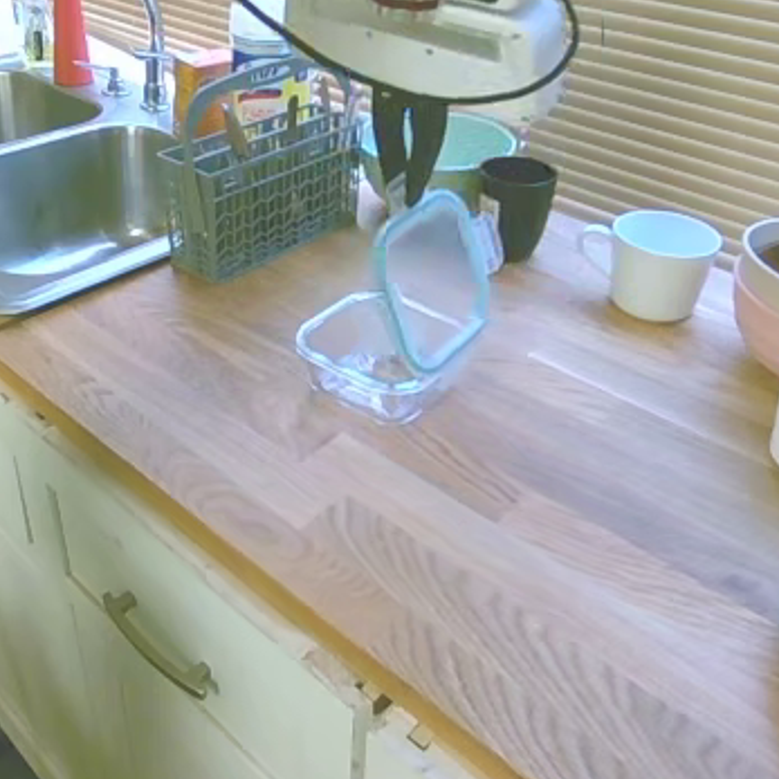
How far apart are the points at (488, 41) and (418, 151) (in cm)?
10.7
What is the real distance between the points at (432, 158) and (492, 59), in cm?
11.0
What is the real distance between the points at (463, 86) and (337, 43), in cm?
9.8
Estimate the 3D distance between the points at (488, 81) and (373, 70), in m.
0.087
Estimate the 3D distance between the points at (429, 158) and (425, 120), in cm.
3.5
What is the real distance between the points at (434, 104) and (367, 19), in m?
0.071
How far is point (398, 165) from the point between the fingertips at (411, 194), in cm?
3.3
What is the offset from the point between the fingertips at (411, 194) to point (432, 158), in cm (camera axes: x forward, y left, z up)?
-3.1, -1.1, 2.3
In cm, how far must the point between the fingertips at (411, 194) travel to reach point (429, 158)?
4.2
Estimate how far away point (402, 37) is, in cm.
56.1
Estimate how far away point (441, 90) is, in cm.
56.6
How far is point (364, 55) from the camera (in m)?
0.587
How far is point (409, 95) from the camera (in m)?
0.592
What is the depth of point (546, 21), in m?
0.504
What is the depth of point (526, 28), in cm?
49.7
